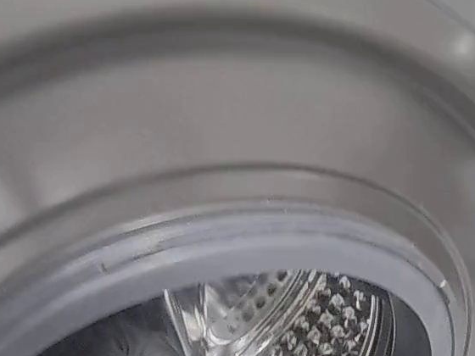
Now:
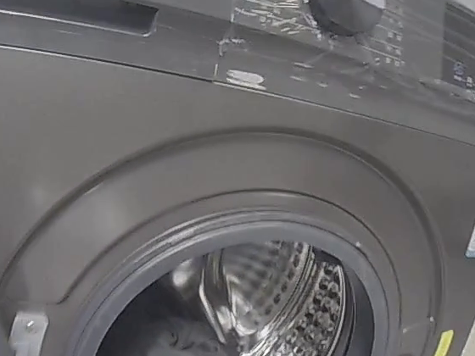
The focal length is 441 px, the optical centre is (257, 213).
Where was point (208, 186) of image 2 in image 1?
[197, 145]
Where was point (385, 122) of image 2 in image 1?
out of view
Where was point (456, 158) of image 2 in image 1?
out of view
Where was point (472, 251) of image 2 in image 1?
out of view
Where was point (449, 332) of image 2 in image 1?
out of view
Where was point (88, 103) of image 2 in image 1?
out of view
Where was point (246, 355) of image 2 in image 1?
out of view
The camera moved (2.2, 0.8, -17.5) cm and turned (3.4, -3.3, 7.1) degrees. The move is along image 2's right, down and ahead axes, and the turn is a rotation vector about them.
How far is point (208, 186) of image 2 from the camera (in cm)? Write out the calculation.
Match in image 1: (197, 145)
Lens distortion: small
With the camera's turn undone = (197, 145) rotated by (-3.4, 3.3, -7.1) degrees = (217, 178)
Parallax in x = 217 - 208 = 9 px, too small to triangulate
Estimated depth ≈ 31.6 cm
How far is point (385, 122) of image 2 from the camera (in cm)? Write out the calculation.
Match in image 1: out of view, so can't triangulate
Estimated depth ≈ 34.7 cm
